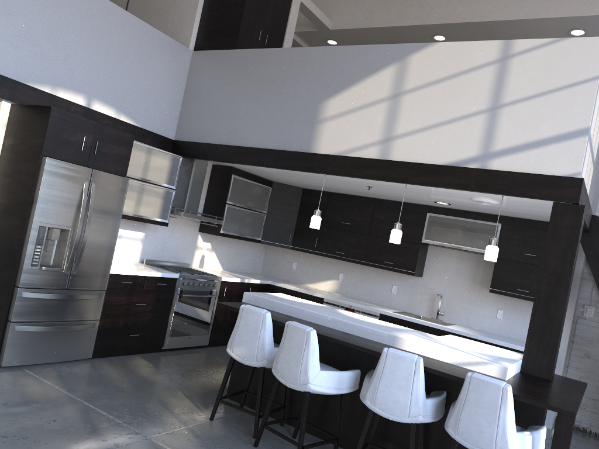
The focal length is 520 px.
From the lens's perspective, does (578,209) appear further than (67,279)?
No

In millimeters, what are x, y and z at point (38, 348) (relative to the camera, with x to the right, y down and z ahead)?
(-2232, 994, 4433)

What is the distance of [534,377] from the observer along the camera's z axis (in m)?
3.82

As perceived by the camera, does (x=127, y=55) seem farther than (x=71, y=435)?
Yes

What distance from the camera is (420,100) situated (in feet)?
15.3

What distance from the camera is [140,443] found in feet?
11.1

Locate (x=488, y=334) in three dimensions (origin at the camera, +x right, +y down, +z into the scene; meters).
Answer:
(2.22, 1.19, 6.09)

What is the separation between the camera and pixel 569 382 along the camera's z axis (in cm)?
390

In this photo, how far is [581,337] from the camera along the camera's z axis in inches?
242

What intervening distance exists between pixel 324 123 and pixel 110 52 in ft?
7.62

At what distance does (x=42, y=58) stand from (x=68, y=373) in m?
2.84

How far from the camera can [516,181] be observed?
13.5 ft

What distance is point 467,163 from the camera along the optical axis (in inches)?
172

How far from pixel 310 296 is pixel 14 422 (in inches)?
161

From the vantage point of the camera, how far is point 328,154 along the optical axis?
16.6 feet

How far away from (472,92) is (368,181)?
150 cm

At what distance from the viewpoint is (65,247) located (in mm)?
4501

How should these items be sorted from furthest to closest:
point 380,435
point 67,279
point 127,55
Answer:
point 127,55 > point 67,279 > point 380,435

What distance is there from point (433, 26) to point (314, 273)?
12.3 feet

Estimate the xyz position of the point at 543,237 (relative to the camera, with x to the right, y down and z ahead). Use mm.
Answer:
(2732, 58, 5816)

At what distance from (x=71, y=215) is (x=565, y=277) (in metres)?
4.04

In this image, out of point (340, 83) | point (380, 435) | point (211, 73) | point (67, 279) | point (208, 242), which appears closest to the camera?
point (380, 435)

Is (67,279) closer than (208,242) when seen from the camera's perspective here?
Yes
